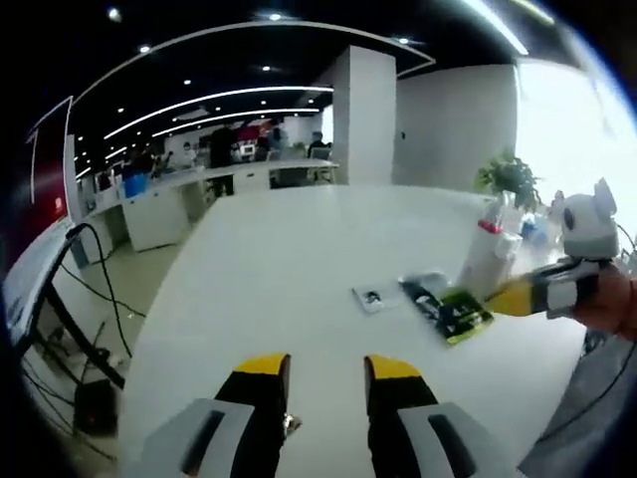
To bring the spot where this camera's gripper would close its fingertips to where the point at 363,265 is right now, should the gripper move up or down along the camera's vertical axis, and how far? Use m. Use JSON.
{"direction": "up", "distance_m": 0.040}

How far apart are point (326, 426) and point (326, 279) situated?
23.9cm

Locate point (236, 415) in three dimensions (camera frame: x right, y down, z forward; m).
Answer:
(-0.029, 0.049, 0.048)

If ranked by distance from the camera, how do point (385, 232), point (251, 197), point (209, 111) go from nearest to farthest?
point (385, 232) < point (251, 197) < point (209, 111)

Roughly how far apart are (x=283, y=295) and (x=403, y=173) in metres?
3.521

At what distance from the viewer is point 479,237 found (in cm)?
28.1

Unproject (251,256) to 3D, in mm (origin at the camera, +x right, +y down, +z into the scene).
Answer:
(-163, -8, 424)

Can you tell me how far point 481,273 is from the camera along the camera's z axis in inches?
11.41

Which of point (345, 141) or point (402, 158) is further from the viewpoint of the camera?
point (402, 158)

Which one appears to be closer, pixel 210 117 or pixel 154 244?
pixel 154 244

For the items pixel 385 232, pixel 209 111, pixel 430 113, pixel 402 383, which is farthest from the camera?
pixel 209 111

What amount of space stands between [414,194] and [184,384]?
1.121 metres

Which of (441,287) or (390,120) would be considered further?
(390,120)

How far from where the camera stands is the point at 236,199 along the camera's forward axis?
85.7cm

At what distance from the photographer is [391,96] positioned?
6.967 feet

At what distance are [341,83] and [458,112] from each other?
1600 mm

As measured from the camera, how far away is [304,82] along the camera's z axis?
136.71 inches

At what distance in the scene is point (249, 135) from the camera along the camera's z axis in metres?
4.005

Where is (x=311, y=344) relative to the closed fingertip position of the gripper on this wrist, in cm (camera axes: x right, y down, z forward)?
(-1.9, 5.2, 11.9)

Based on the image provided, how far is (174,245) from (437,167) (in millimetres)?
3654

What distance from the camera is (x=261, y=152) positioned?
11.408 ft

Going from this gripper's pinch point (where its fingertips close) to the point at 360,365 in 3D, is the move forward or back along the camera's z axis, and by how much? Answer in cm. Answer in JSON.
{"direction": "forward", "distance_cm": 9.2}

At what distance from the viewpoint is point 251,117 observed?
416.9cm

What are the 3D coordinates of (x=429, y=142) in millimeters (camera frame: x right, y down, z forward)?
(1468, -1709, 2480)

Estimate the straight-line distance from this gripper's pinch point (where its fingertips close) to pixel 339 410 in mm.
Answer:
107

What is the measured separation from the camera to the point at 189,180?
1915 mm

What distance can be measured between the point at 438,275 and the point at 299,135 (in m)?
5.284
